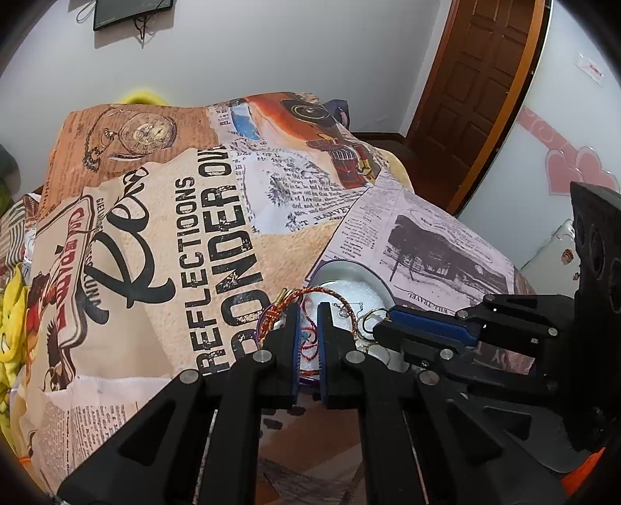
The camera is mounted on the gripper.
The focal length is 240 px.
How far away does the point at (x=222, y=333) sit from the point where this was shot (cm)? Answer in JSON.
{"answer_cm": 16.3}
How far away does the point at (x=376, y=176) sit from the point where this was shot (cm)? Answer in JSON.
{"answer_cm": 37.7}
How far away does the point at (x=294, y=87) sit from the point where this was shot (cm)? Answer in JSON.
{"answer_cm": 121.1}
